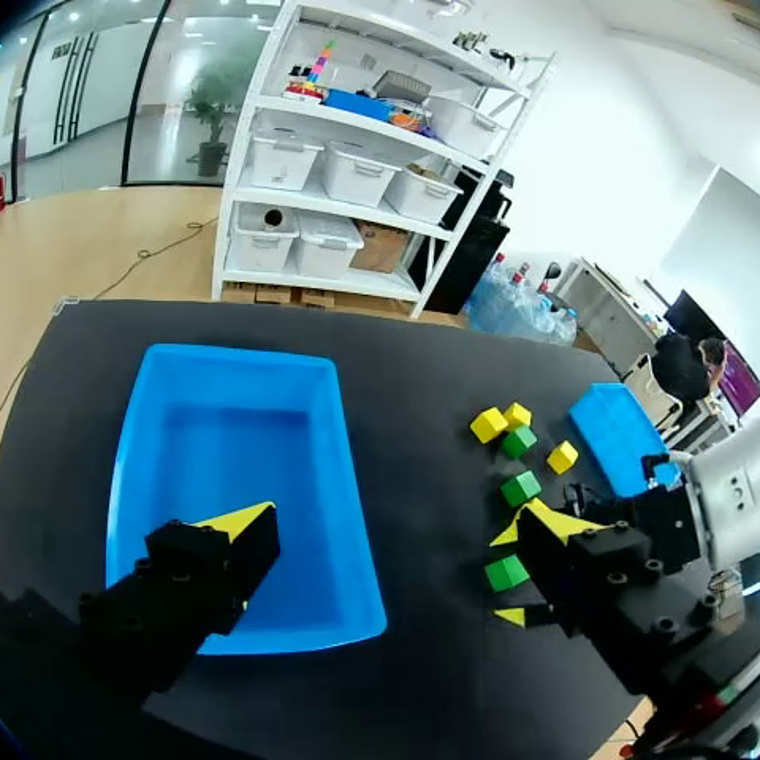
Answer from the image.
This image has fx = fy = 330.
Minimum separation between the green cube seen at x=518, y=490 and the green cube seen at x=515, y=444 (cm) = 4.4
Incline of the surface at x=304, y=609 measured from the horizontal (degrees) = 1
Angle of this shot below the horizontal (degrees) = 43
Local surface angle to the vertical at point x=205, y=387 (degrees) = 3
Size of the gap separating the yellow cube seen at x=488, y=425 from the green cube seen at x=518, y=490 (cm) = 6.1
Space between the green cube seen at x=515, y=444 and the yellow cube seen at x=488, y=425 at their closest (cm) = 1.1
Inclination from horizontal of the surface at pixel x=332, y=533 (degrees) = 83
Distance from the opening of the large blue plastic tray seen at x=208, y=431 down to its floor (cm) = 6.9
